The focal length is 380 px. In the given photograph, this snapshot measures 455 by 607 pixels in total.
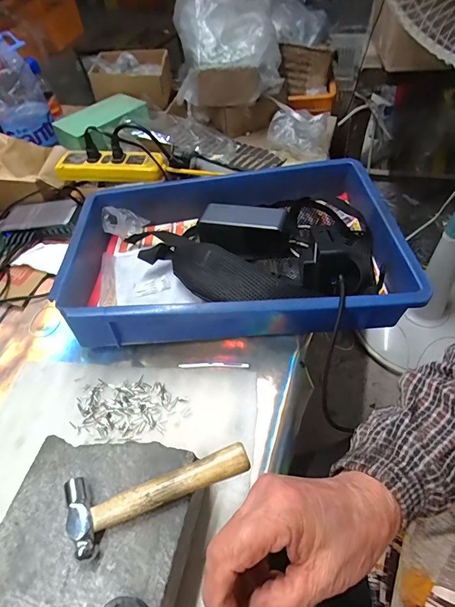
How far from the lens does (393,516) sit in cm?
22.8

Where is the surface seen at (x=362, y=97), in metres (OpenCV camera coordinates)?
(0.300, -0.459, 0.855)

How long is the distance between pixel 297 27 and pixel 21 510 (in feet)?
4.293

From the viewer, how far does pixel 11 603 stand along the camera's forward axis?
288mm

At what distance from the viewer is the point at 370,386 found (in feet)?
3.310

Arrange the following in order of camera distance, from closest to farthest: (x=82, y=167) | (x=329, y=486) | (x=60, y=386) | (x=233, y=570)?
(x=233, y=570) → (x=329, y=486) → (x=60, y=386) → (x=82, y=167)

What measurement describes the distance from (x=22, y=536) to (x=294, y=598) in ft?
0.773

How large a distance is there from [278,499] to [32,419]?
1.124 feet

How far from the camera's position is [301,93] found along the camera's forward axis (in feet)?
3.338

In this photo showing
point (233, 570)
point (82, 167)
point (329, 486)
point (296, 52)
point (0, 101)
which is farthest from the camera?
point (296, 52)

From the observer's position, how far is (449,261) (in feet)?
2.917

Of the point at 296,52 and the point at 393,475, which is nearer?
the point at 393,475

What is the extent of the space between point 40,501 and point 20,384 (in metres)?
0.178

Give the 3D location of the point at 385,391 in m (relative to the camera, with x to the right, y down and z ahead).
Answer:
(0.415, 0.230, 1.004)

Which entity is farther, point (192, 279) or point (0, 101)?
point (0, 101)

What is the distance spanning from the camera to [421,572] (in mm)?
292

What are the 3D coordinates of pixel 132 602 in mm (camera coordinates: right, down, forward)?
(-66, 207, 265)

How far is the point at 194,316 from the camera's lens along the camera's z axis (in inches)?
16.70

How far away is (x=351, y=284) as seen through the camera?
0.500 meters

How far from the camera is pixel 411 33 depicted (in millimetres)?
502

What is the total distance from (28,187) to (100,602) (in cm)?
62.5

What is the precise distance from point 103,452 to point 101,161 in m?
0.479

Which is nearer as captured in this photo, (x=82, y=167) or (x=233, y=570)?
(x=233, y=570)
